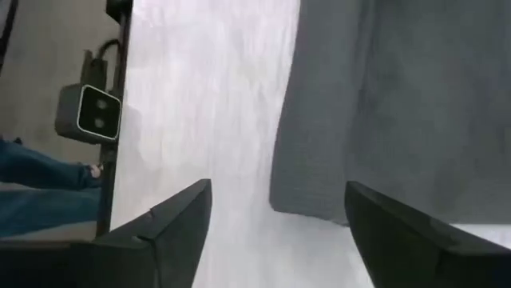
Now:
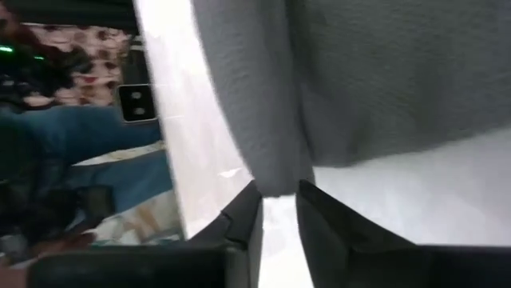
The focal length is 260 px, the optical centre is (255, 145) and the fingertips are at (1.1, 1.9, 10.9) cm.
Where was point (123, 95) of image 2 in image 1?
[86, 99]
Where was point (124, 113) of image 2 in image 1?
[80, 119]
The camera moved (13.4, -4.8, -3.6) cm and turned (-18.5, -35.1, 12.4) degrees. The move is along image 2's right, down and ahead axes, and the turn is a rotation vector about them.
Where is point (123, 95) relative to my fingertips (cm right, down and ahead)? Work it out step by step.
Same point in image 1: (86, 99)
Lens distortion: small
Without the rotation = (86, 99) rotated by (18.5, 35.1, -12.4) degrees = (245, 39)
Shift in x = 245 - 123 = 122 px
Pixels from centre = 245 - 255 = -10 px
Depth = (focal length * move right - pixels from centre * move ahead) / shift = (260 * 13.4 - (-10) * (-3.6)) / 122 = (3484 - 36) / 122 = 3448 / 122 = 28.3 cm
Right of the camera ~ -14.6 cm
Down from the camera ~ -5.4 cm
Offset = (right, down, depth) - fingertips = (-14.6, -5.4, 28.3) - (1.1, 1.9, 10.9) = (-15.7, -7.3, 17.4) cm
Would closing now pinch that exact spot? no
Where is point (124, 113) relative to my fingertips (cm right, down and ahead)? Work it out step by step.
Same point in image 1: (80, 119)
Lens distortion: small
Without the rotation = (80, 119) rotated by (18.5, 35.1, -12.4) degrees = (246, 58)
Shift in x = 246 - 124 = 122 px
Pixels from centre = 246 - 255 = -9 px
Depth = (focal length * move right - pixels from centre * move ahead) / shift = (260 * 13.4 - (-9) * (-3.6)) / 122 = (3484 - 32.4) / 122 = 3451.6 / 122 = 28.3 cm
Right of the camera ~ -14.5 cm
Down from the camera ~ -3.5 cm
Offset = (right, down, depth) - fingertips = (-14.5, -3.5, 28.3) - (1.1, 1.9, 10.9) = (-15.6, -5.4, 17.4) cm
Would closing now pinch that exact spot? no
